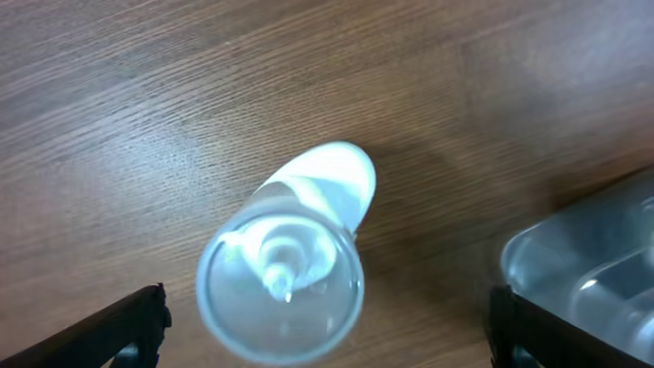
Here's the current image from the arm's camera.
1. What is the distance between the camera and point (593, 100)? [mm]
196
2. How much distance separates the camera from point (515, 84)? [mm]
193
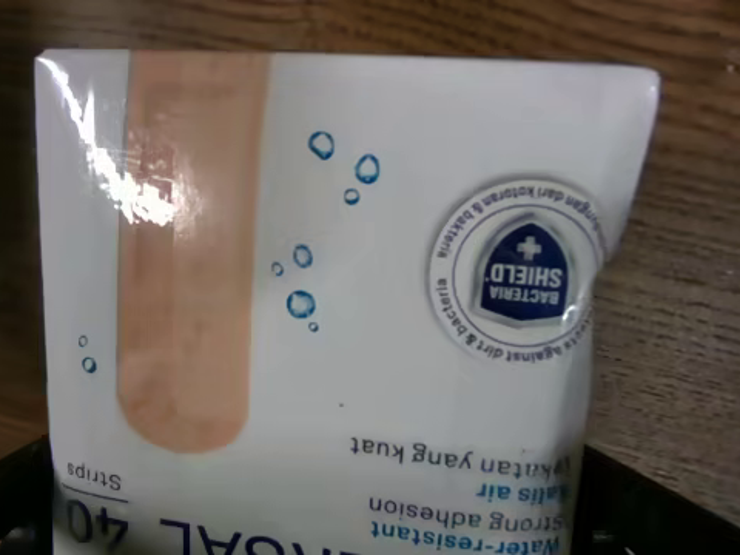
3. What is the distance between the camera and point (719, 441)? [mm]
107
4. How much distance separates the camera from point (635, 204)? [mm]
102
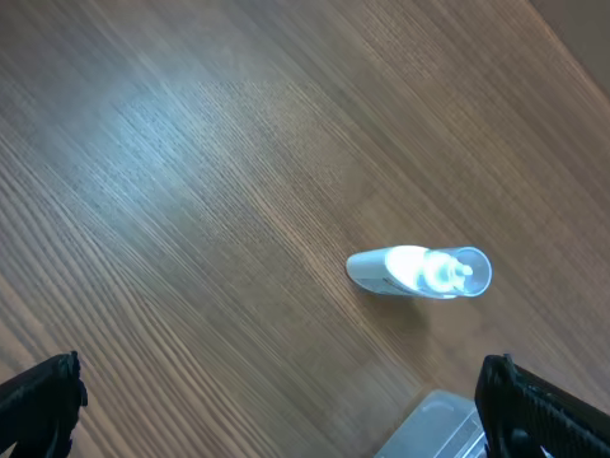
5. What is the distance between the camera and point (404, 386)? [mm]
377
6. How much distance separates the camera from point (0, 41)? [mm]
329
